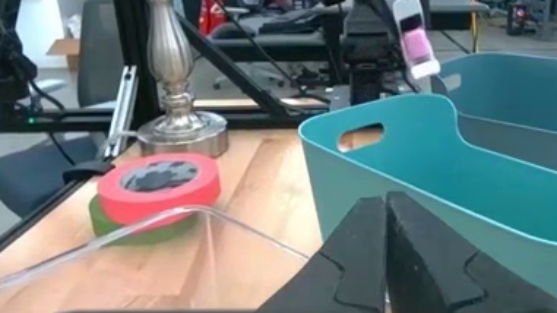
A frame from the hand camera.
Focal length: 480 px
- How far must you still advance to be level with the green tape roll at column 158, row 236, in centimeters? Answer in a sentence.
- Along the tool axis, the green tape roll at column 158, row 236 sits beyond the tool tip by 29.8 cm.
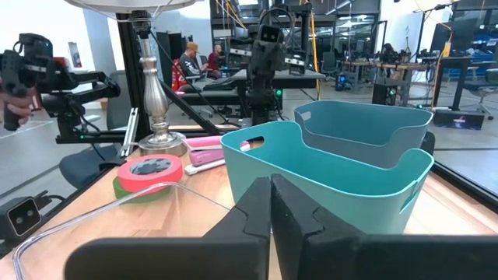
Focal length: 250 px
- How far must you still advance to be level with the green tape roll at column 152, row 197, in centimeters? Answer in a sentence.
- Along the tool axis, the green tape roll at column 152, row 197 sits beyond the tool tip by 29.9 cm.
